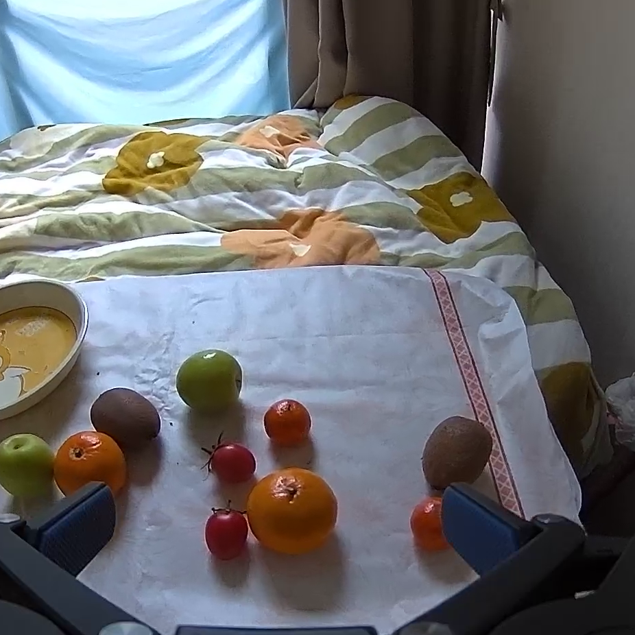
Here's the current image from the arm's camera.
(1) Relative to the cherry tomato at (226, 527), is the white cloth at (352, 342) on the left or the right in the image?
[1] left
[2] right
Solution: 2
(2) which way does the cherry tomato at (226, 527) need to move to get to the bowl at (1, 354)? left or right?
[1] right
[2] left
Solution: 2
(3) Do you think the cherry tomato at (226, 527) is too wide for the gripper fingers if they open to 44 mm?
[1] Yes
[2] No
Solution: 2
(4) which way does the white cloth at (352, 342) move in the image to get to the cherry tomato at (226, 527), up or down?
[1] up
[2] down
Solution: 2
